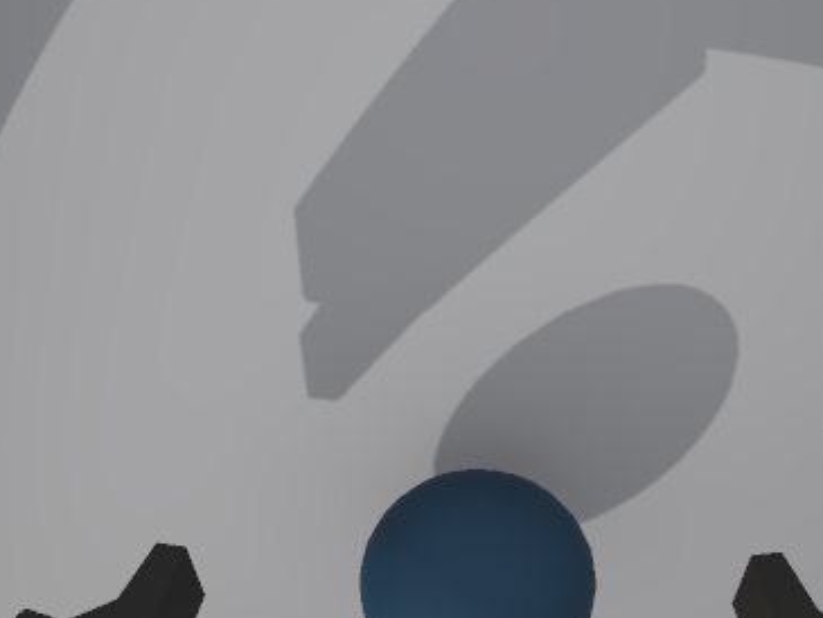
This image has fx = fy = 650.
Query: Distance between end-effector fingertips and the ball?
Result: Distance from the claw tips to the ball is estimated at 1.4cm.
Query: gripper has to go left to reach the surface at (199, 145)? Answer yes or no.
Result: yes
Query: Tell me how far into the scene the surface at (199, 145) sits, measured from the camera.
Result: The depth of the surface at (199, 145) is 9.9cm.
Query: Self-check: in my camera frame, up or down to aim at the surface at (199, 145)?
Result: To face the surface at (199, 145) head-on, the arm should shift in its camera frame up.
